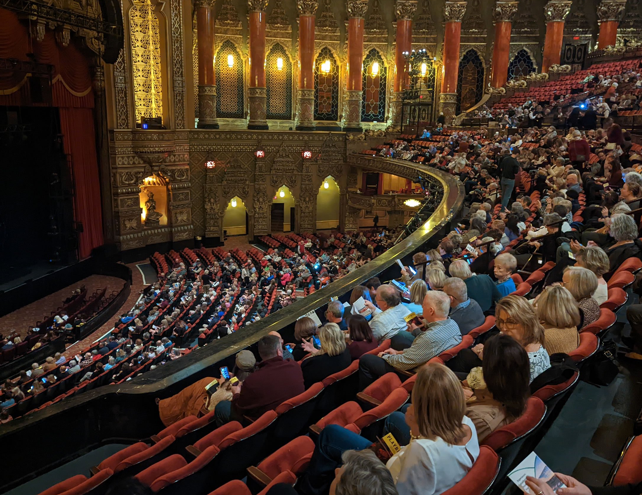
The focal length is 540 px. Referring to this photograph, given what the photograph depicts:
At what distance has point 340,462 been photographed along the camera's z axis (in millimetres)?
2775

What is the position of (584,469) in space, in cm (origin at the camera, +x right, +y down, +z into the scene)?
(145, 122, 300)

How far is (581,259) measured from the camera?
470 centimetres

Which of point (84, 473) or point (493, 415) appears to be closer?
point (493, 415)

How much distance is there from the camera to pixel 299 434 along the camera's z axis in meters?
3.80

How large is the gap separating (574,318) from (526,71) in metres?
26.8

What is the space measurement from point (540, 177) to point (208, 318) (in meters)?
7.80

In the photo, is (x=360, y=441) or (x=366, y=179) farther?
(x=366, y=179)

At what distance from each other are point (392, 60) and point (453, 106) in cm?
387

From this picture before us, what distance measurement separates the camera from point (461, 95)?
89.5ft

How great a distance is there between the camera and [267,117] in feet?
84.3

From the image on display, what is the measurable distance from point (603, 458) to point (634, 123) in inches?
505

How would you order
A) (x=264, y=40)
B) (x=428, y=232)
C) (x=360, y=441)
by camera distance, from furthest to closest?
(x=264, y=40) > (x=428, y=232) > (x=360, y=441)

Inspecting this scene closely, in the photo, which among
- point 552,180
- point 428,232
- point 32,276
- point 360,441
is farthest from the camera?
point 32,276

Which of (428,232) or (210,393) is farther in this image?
(428,232)

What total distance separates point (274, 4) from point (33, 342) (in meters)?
19.1

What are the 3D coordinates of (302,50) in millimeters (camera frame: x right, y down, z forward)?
(-855, -9003, 24417)

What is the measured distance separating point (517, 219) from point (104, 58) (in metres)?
14.6

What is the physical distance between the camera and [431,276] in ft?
16.7

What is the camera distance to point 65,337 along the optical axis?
12128 mm

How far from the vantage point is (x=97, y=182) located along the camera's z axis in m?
18.0

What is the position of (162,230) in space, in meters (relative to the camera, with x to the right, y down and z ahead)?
(-6.23, -0.66, 21.04)

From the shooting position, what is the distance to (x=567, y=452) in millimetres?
3171
